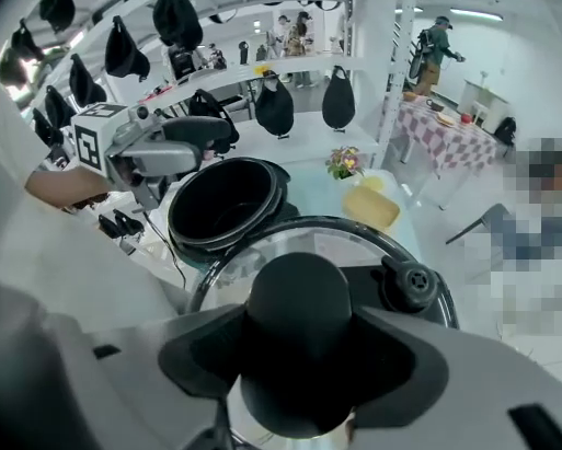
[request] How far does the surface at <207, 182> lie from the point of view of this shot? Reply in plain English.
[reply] In camera coordinates, the surface at <207, 182> has a depth of 0.380 m.
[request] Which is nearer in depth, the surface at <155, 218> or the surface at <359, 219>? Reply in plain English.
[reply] Between the surface at <359, 219> and the surface at <155, 218>, the nearer to the camera turns out to be the surface at <359, 219>.
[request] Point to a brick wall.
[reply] I can't spot any brick wall.
